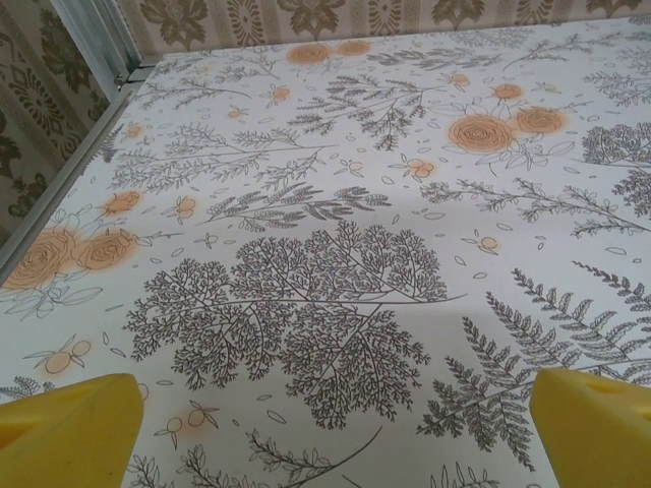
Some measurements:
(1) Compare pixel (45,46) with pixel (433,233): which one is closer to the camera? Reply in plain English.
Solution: Pixel (433,233) is the nearer one.
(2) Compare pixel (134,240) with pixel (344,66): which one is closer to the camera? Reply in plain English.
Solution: Pixel (134,240) is the nearer one.
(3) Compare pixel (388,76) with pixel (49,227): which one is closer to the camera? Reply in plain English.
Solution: Pixel (49,227) is the nearer one.
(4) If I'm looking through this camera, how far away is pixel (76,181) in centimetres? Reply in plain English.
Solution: The camera is 27.3 centimeters from pixel (76,181).
